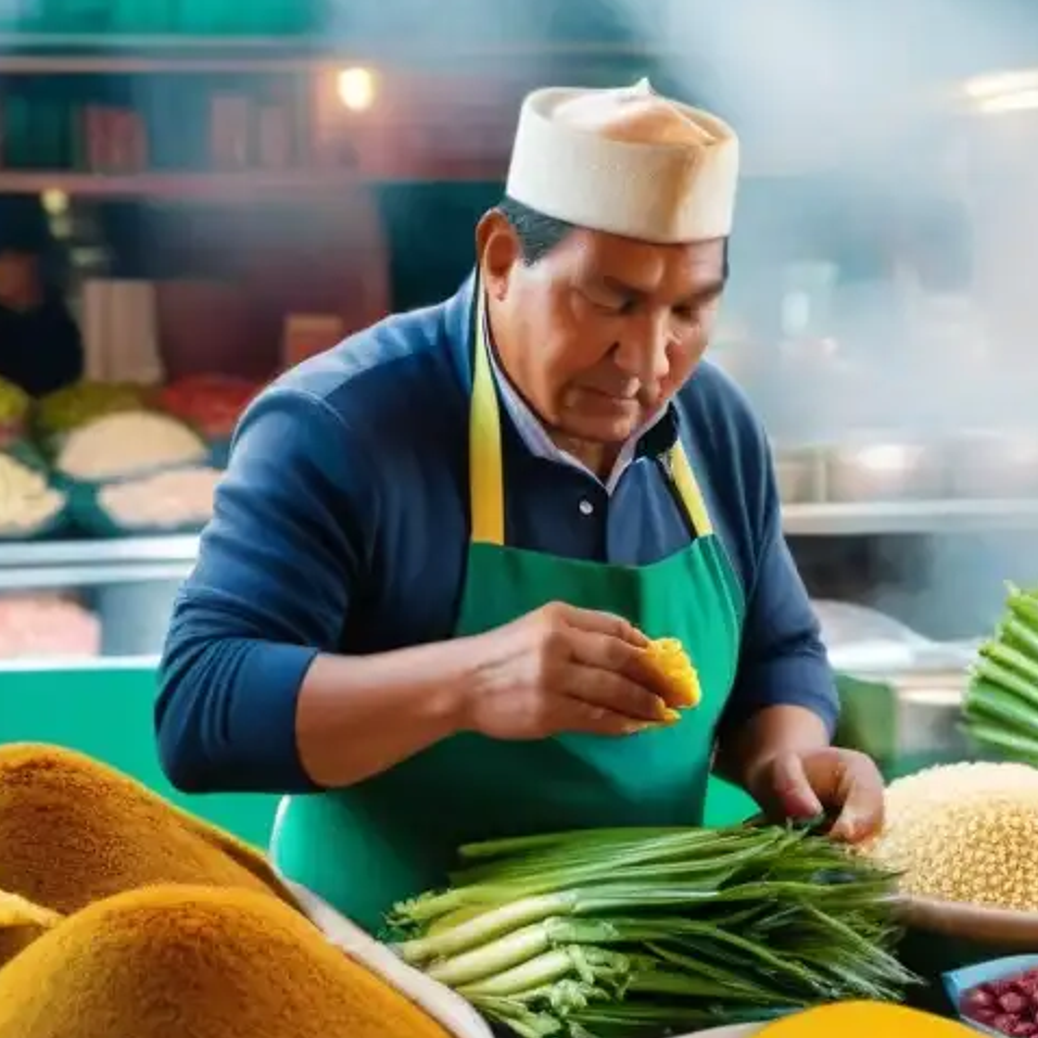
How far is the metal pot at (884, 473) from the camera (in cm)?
452.0
